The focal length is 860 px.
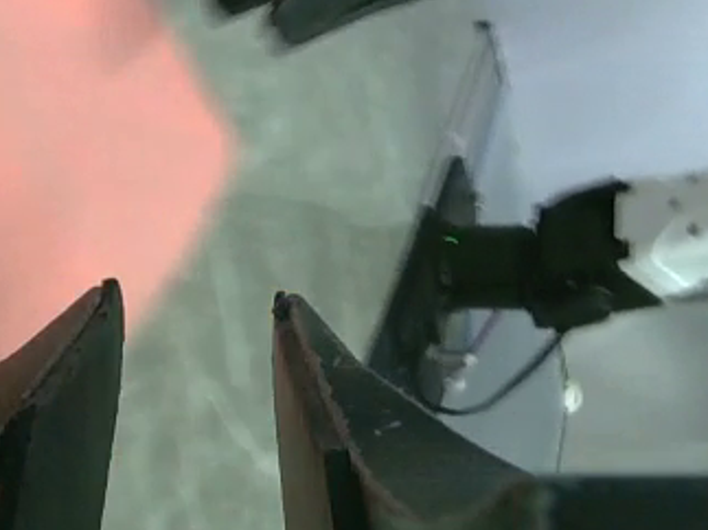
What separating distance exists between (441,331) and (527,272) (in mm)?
77

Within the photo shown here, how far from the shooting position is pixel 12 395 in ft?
0.30

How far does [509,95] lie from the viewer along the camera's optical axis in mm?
890

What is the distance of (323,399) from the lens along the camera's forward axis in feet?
0.32

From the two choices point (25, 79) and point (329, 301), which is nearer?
point (25, 79)

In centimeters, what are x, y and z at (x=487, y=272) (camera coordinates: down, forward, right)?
(0.4, 62.0, 9.1)

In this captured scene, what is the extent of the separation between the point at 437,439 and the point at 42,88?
0.697 feet

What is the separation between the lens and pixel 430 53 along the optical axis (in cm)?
66.8

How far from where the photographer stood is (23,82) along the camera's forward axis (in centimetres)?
25.0

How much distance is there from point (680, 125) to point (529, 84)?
0.15 m

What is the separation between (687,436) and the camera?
3.446ft

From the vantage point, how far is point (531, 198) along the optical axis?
97.6 centimetres

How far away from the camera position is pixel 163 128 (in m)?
0.31

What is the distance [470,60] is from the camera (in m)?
0.76

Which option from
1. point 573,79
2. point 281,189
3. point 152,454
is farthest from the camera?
point 573,79

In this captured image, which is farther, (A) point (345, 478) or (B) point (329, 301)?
(B) point (329, 301)

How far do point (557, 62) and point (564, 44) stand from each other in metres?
0.02

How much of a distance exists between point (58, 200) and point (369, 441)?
205 mm

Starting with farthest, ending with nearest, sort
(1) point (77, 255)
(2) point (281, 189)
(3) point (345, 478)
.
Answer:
1. (2) point (281, 189)
2. (1) point (77, 255)
3. (3) point (345, 478)

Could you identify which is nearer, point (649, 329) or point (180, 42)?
point (180, 42)

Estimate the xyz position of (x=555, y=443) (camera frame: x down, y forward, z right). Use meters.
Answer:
(0.211, 1.084, 0.236)

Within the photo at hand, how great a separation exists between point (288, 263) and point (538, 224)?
0.771 feet

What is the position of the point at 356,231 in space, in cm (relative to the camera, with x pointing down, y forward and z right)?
(-2.1, 52.7, 0.0)
